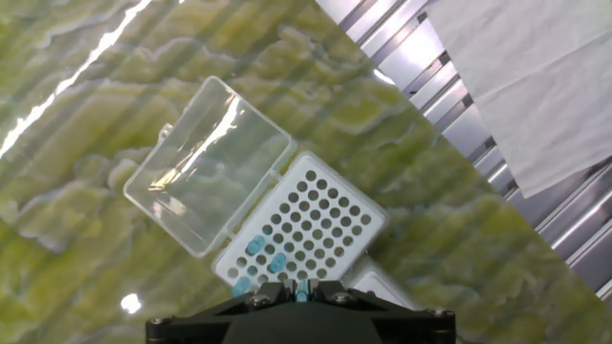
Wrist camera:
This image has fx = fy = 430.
(1) dist the white holder located at (x=316, y=225) to point (x=343, y=263)?
(a) 19 millimeters
(b) 65 millimeters
(c) 35 millimeters
Solution: (c)
(2) Estimate how far from the lens the white holder located at (x=316, y=225) is.
(a) 322 millimeters
(b) 523 millimeters
(c) 198 millimeters
(d) 851 millimeters
Solution: (a)
(3) Which is nearest the camera out of point (x=311, y=225) and point (x=169, y=64)?
(a) point (x=311, y=225)
(b) point (x=169, y=64)
Solution: (a)
(4) Taking depth into account, what's the distance between point (x=264, y=52) and point (x=169, y=64)?
(a) 39 millimeters
(b) 83 millimeters
(c) 18 millimeters
(d) 8 millimeters
Solution: (b)
(5) What's the camera depth reading for point (x=264, y=52)?
(a) 703 millimeters
(b) 372 millimeters
Solution: (b)
(6) I'd like the distance from the camera to point (x=343, y=263).
(a) 3418 millimeters
(b) 322 millimeters
(c) 1555 millimeters
(d) 707 millimeters
Solution: (b)
